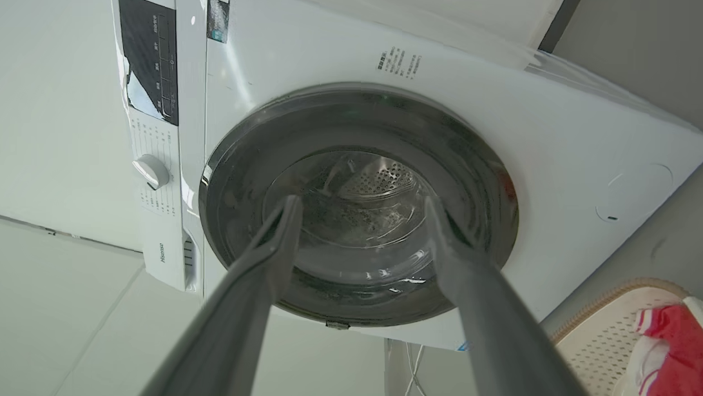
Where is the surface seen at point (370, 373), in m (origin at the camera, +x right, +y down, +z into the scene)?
(0.081, 0.755, 1.390)

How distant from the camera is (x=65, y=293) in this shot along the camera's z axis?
1.485 meters

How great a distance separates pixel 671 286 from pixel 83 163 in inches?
70.25

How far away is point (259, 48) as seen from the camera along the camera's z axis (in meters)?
0.372

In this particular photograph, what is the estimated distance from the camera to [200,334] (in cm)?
6.6

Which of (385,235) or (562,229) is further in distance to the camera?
(385,235)

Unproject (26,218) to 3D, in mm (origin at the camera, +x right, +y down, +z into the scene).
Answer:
(-1666, 105, 1603)

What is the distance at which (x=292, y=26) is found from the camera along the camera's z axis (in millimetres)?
354

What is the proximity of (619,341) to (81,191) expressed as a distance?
74.23 inches

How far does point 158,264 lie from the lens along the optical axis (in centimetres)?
64.8

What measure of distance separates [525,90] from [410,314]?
1.436 ft

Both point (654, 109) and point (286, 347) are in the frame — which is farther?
point (286, 347)

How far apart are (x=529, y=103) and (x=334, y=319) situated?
0.507 metres

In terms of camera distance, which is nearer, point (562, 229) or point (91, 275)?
point (562, 229)

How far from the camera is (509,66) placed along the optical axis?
14.49 inches

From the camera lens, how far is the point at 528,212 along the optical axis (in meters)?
0.494

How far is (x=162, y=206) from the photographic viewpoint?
54.5cm
